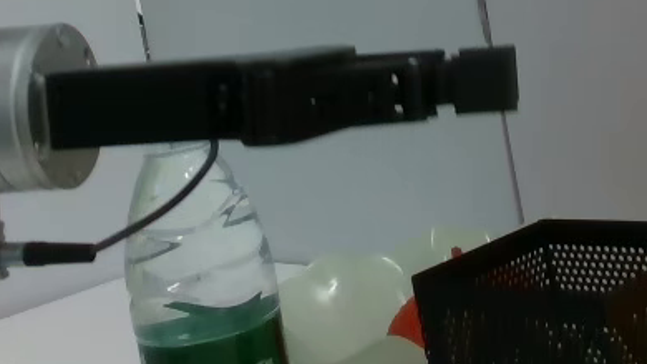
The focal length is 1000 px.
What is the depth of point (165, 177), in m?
0.400
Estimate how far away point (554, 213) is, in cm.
66.1
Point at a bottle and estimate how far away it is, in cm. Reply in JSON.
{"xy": [209, 316], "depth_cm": 38.6}
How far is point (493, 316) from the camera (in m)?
0.292
